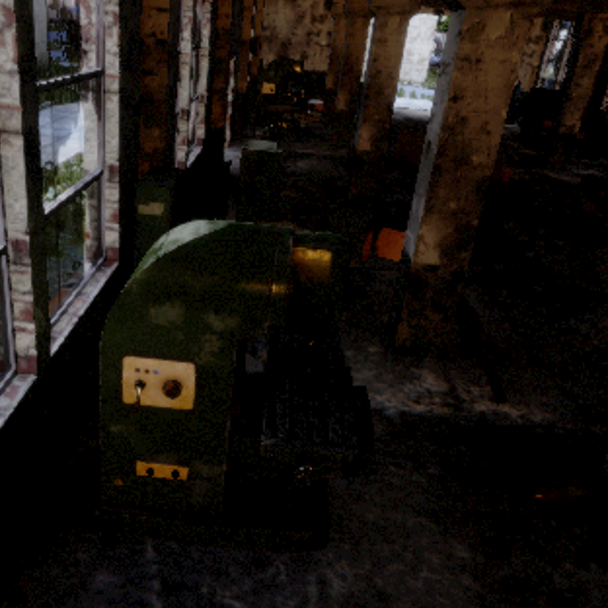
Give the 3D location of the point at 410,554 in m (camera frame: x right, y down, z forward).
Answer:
(0.68, 1.65, 4.16)

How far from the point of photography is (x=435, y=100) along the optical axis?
6081 millimetres

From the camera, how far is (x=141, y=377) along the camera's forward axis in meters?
3.49

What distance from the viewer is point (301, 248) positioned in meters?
3.43

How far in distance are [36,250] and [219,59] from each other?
8607mm

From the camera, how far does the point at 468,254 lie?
20.5 ft

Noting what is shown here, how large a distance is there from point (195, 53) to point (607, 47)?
701 inches

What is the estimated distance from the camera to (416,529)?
4379mm

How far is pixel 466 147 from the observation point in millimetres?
5837

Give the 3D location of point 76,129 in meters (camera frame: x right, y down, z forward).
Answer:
(-6.25, -4.77, 16.61)

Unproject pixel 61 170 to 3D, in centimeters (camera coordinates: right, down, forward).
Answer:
(-503, -275, 1246)

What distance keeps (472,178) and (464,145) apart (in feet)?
1.05

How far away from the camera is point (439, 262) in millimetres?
6285

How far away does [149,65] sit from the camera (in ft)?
17.9

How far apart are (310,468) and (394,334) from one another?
12.1 feet

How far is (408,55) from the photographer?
45.3 m

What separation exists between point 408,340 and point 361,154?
6.05 m

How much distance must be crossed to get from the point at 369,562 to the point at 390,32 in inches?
371
